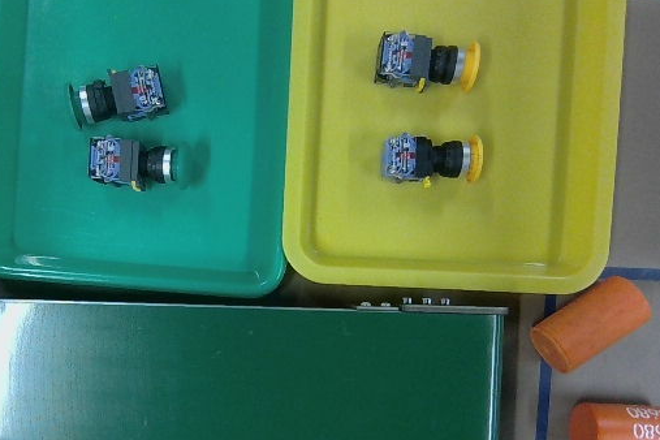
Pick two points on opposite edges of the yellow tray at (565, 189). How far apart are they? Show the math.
Actual span ≈ 26.7 cm
Opposite edges: (288, 129), (616, 145)
Apparent span = sqrt((616 - 288)^2 + (145 - 129)^2) = 328 px
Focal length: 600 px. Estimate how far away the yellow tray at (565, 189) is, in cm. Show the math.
Distance from the camera = focal length * actual span / apparent span = 600 * 26.7 / 328 = 48.8 cm
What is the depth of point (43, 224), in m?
0.51
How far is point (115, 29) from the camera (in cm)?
50.5
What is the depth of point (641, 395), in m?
0.53
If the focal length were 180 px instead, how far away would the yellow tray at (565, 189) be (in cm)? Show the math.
Distance from the camera = focal length * actual span / apparent span = 180 * 26.7 / 328 = 14.7 cm
